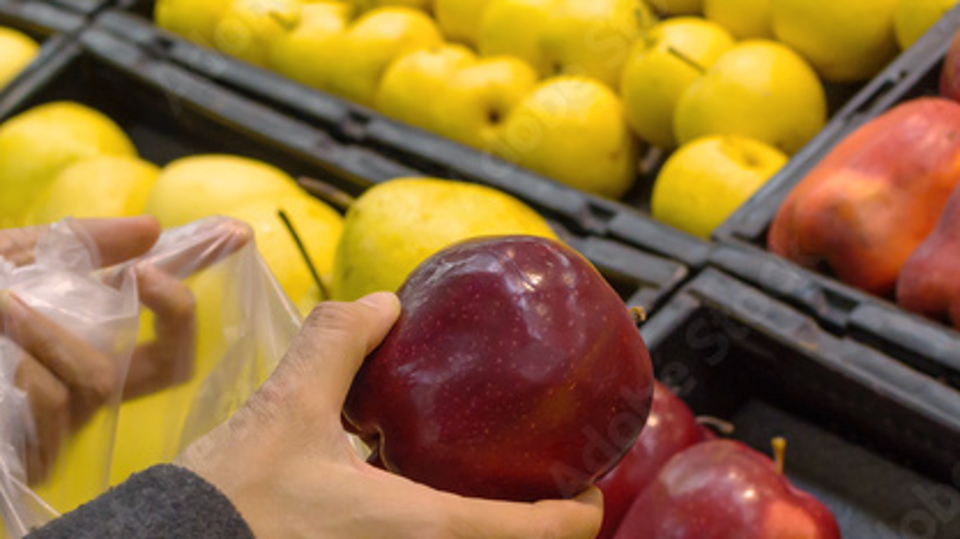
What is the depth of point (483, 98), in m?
2.691
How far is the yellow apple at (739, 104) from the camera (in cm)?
249.2
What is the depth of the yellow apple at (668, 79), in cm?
257.8
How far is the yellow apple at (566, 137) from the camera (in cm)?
260.0
